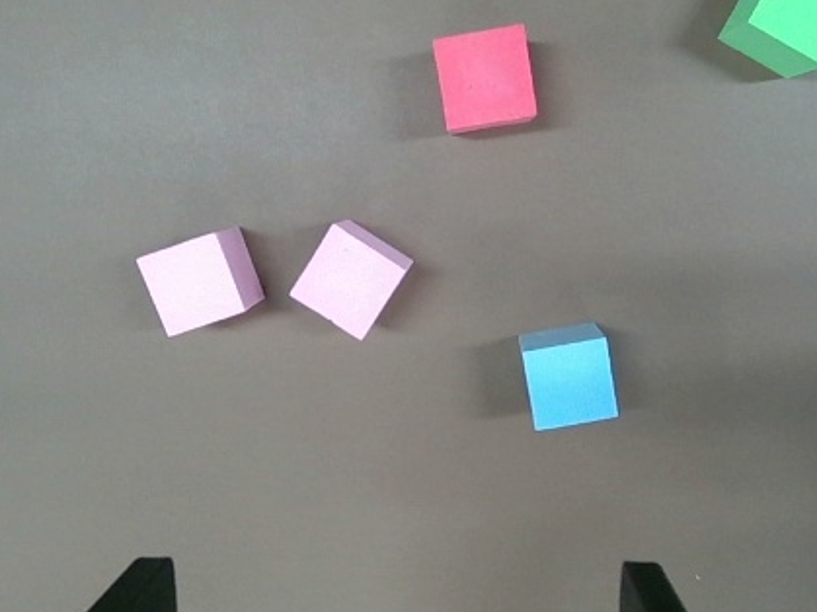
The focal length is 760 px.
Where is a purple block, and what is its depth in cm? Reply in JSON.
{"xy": [201, 281], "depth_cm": 53.0}
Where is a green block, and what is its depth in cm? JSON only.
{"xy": [800, 0], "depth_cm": 48.6}
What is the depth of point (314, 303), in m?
0.532
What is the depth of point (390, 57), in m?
0.559
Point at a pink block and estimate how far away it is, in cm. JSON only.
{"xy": [484, 67], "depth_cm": 50.2}
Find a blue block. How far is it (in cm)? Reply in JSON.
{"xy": [566, 361], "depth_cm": 53.5}
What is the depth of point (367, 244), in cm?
52.8
